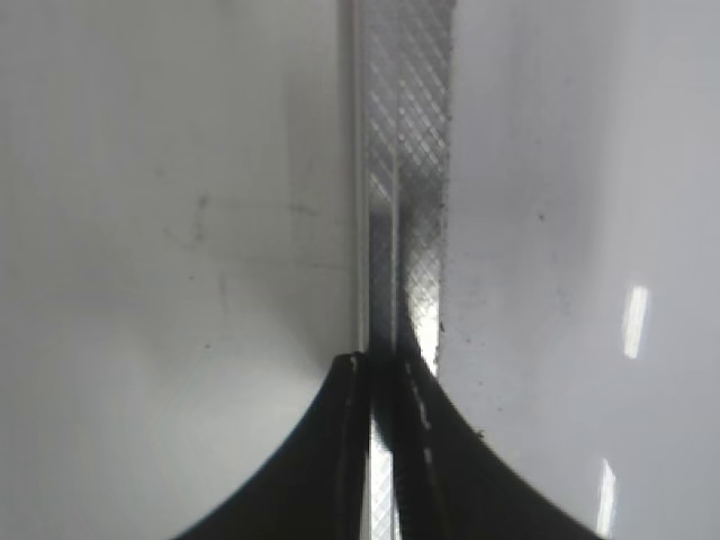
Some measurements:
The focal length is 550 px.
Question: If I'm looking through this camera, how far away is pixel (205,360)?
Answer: 4.7in.

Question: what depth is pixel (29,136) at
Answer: 4.0in.

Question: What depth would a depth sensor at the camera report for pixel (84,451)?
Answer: 4.9in.

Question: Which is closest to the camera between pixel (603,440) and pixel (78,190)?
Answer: Pixel (78,190).

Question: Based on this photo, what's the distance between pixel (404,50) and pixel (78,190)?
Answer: 2.6in.

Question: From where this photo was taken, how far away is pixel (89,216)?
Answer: 4.2in.

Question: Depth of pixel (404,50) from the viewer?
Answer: 3.9in.

